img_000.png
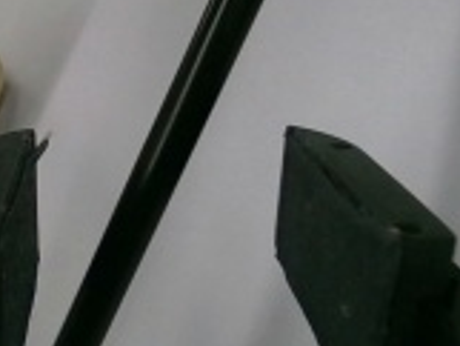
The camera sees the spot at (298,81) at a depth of nineteen centimetres.
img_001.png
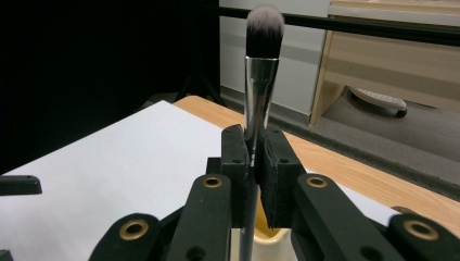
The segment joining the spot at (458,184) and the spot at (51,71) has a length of one hundred ninety centimetres.
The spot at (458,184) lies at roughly one hundred fifteen centimetres from the camera.
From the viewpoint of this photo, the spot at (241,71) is one hundred sixty-nine centimetres away.
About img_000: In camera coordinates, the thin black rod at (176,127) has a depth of ten centimetres.
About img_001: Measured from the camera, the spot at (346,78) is one hundred thirty centimetres away.
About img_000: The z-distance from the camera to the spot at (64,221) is twenty centimetres.
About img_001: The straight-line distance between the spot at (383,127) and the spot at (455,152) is thirty-seven centimetres.
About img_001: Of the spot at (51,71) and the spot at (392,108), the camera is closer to the spot at (51,71).
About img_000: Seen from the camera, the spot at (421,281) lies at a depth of eight centimetres.
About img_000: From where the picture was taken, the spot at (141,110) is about twenty-one centimetres away.
